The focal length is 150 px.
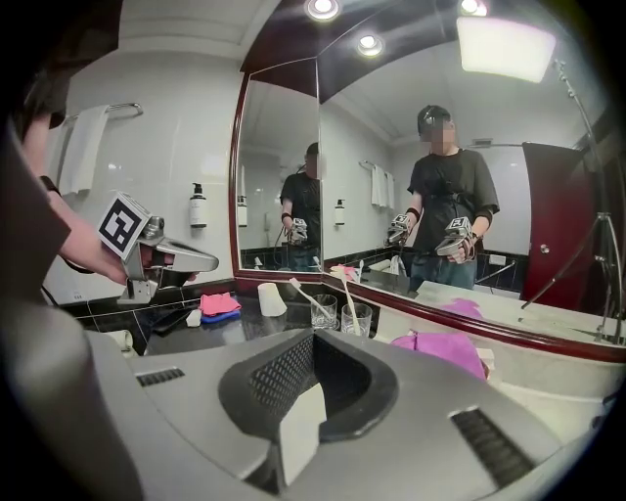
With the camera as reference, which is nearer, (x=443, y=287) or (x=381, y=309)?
(x=381, y=309)

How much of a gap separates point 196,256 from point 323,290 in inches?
16.77

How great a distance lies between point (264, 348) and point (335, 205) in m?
0.948

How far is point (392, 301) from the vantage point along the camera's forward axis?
0.330 m

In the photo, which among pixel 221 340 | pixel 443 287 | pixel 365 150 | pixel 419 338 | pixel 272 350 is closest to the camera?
pixel 272 350

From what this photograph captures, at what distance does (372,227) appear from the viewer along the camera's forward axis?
1293 millimetres

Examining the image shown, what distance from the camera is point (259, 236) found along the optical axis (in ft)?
5.383

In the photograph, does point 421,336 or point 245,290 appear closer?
point 421,336

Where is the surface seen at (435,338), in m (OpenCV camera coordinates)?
(0.222, 0.156, 0.201)

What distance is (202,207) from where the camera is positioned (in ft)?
1.460

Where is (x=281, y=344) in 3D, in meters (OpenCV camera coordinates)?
(-0.021, 0.058, 0.082)

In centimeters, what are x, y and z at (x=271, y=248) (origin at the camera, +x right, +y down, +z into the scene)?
(-52.6, -5.8, 174.6)

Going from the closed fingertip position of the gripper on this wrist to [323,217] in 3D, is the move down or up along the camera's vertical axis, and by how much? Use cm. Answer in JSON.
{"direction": "up", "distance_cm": 27.2}

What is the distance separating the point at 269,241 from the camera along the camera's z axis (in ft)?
5.660

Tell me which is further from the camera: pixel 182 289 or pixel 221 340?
pixel 182 289

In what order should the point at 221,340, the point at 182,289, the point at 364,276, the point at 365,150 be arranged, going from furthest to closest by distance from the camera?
the point at 365,150
the point at 364,276
the point at 182,289
the point at 221,340

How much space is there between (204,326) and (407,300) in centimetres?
60.0

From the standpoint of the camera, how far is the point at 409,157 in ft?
4.495

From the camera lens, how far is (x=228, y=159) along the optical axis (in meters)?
0.519

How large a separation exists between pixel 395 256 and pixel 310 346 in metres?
1.408

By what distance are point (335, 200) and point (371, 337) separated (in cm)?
84.0

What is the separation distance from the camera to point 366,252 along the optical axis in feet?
4.200

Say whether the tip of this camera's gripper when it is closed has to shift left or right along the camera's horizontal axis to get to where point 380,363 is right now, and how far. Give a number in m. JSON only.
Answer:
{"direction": "right", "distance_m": 0.039}

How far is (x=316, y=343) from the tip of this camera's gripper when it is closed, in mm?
18

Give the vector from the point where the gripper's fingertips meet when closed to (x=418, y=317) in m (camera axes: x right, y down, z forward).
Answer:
(0.239, 0.092, 0.168)

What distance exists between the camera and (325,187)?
34.86 inches

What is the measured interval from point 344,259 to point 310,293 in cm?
59.9
